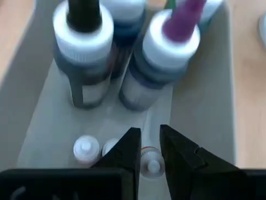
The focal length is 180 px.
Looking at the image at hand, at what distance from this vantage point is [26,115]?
0.498ft

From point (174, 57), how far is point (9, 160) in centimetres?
14.6

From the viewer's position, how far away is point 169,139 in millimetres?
84

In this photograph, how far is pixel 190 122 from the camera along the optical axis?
0.157 meters

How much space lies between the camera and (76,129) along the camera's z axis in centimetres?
16.4

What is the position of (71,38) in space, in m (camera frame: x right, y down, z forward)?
(-0.029, -0.029, 0.084)

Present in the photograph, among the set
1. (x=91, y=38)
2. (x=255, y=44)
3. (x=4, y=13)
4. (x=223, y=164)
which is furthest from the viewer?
(x=255, y=44)

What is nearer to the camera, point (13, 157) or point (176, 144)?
point (176, 144)

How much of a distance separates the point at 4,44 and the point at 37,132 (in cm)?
9.5

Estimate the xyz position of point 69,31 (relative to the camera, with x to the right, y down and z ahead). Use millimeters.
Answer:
(-30, -32, 84)

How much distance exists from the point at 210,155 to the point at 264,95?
0.212 meters

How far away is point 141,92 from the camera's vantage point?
0.134 m

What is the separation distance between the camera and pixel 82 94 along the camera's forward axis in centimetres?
13.5

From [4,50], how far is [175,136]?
0.181 m

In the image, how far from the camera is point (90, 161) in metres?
0.137

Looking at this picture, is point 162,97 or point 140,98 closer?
point 140,98

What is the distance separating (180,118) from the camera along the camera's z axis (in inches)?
6.70
